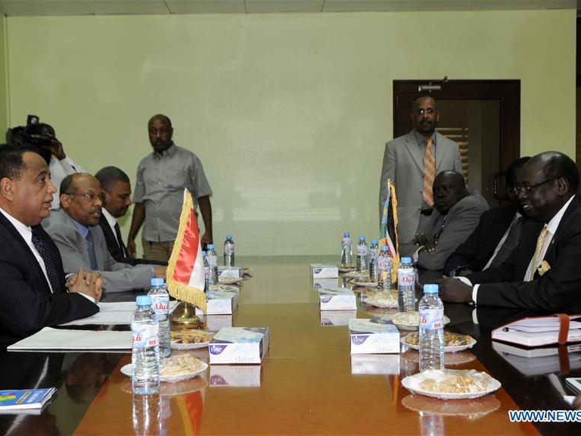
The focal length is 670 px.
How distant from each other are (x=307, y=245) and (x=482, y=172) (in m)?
2.05

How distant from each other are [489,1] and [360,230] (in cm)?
267

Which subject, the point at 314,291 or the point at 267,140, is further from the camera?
the point at 267,140

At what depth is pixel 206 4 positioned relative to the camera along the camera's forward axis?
6.70 metres

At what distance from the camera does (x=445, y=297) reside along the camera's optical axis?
2860 mm

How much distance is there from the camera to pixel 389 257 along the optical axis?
3260 mm

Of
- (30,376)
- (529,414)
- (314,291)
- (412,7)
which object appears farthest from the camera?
(412,7)

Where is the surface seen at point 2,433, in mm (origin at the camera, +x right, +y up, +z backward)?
(-568, -425, -1325)

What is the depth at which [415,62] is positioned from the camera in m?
7.10

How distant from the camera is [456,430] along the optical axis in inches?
52.0

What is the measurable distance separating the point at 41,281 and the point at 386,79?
5102 mm

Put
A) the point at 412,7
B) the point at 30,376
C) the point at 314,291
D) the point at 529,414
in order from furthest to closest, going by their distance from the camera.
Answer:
the point at 412,7 → the point at 314,291 → the point at 30,376 → the point at 529,414

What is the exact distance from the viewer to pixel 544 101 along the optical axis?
23.5 feet

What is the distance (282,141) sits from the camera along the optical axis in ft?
23.6

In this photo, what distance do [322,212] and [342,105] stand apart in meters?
1.16

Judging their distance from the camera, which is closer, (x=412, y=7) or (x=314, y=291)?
(x=314, y=291)

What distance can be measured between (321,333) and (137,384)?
0.80 m

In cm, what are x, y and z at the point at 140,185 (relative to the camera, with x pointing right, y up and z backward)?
(-147, 32, -659)

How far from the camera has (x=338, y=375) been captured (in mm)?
1716

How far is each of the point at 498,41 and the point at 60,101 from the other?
466 cm

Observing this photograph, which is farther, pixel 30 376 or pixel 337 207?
pixel 337 207

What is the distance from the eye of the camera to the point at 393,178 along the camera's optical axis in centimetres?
568

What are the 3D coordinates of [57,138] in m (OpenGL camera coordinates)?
(-2.43, 0.83, -6.98)
